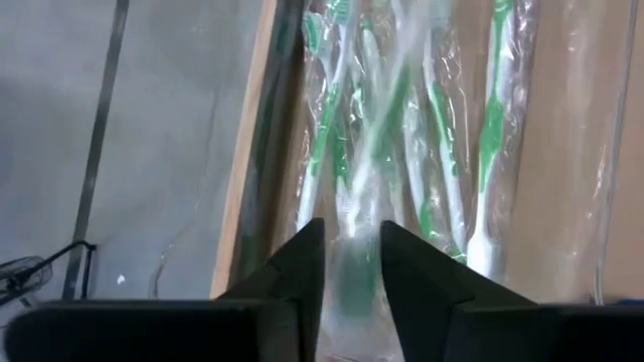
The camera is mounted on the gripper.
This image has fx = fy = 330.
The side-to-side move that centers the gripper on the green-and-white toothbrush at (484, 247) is 8 centimeters right.
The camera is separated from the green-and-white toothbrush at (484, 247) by 18 centimeters.
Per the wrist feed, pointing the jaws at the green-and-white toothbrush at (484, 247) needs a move down.
